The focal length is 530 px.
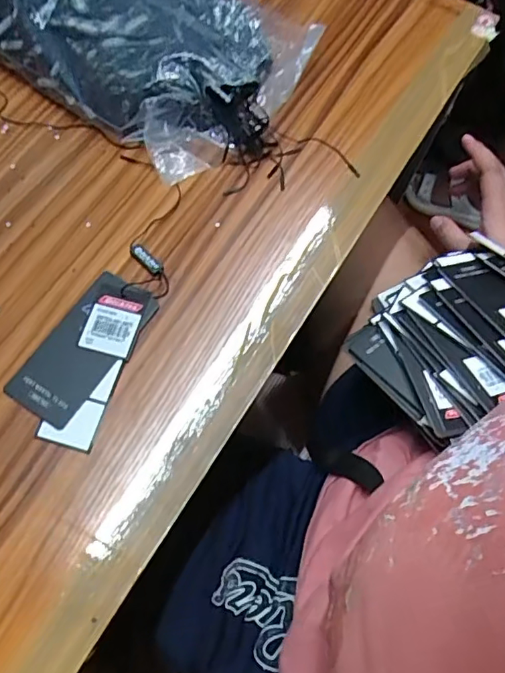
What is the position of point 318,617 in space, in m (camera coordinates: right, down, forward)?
(0.040, 0.170, 0.314)

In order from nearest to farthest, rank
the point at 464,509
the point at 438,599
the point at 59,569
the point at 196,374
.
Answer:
1. the point at 438,599
2. the point at 464,509
3. the point at 59,569
4. the point at 196,374

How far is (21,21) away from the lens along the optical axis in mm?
411

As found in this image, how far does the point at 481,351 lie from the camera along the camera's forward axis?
0.38 metres

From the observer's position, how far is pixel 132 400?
0.34m

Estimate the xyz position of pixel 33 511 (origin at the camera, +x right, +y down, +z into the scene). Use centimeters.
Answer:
(-13.2, 10.6, 30.8)

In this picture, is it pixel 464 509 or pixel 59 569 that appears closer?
pixel 464 509

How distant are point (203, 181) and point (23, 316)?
17.1 cm

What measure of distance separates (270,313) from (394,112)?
0.739 ft

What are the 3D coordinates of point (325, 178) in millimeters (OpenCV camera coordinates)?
(57, -126, 427)

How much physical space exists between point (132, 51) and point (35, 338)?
0.762 ft

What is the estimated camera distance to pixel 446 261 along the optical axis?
1.422 ft

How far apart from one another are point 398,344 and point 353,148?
6.55 inches

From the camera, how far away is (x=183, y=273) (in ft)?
1.25

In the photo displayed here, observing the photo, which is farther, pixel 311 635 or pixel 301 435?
pixel 301 435

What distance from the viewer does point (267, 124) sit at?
432 millimetres

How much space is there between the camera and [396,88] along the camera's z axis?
1.559ft

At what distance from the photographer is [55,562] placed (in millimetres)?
296

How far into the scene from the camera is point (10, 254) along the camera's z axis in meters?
0.38

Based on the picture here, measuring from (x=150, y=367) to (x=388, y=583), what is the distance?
20.4cm

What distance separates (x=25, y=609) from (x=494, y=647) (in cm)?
24.8

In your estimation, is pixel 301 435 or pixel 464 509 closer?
pixel 464 509

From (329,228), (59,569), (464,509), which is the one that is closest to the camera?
(464,509)
